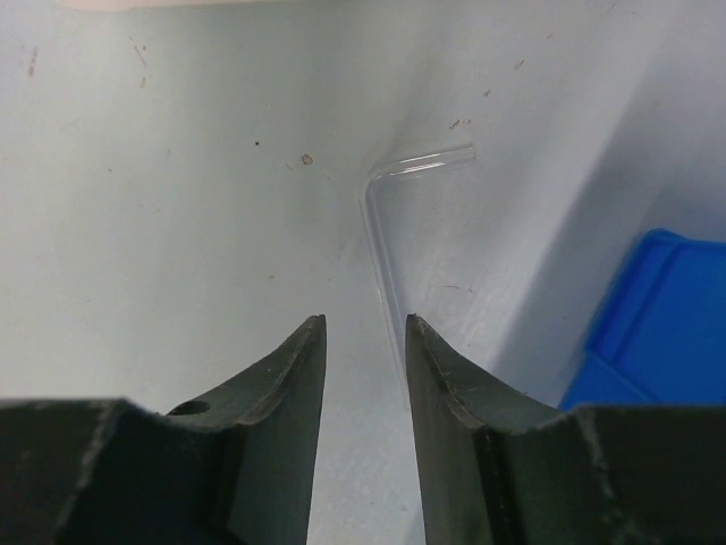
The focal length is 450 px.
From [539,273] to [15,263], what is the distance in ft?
0.677

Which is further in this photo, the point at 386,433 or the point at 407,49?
the point at 386,433

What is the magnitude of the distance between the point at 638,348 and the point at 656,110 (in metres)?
0.091

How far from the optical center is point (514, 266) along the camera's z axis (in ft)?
0.574

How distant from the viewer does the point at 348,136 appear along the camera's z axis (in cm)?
16.6

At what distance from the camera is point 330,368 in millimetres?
180

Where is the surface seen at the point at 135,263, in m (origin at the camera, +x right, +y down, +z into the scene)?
(-0.091, -0.004, 0.173)

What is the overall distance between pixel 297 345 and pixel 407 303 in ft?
0.237

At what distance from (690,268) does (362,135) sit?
0.393 feet

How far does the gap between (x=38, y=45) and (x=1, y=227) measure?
0.069m

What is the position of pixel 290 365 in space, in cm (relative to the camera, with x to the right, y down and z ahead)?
(-1.7, 2.0, 9.9)

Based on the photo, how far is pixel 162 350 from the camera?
17.8cm

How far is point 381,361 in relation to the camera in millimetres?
180

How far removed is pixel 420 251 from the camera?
0.569 ft

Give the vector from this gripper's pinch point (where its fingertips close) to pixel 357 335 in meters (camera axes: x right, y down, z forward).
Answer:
(-0.003, 0.007, 0.029)

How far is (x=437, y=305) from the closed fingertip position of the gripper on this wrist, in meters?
0.040

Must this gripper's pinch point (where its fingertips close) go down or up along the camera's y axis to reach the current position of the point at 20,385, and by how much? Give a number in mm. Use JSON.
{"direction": "down", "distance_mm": 28}

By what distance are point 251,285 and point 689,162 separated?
0.580 feet

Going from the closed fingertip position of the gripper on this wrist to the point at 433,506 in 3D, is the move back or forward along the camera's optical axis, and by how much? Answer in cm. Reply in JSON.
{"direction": "back", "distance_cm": 6.2}

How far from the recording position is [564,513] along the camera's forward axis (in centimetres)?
3.7

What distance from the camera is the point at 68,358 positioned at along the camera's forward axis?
178 millimetres

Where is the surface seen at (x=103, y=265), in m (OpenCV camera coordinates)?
(-0.104, -0.004, 0.172)

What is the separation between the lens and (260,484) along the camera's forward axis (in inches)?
2.46

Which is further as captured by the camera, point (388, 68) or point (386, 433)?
point (386, 433)
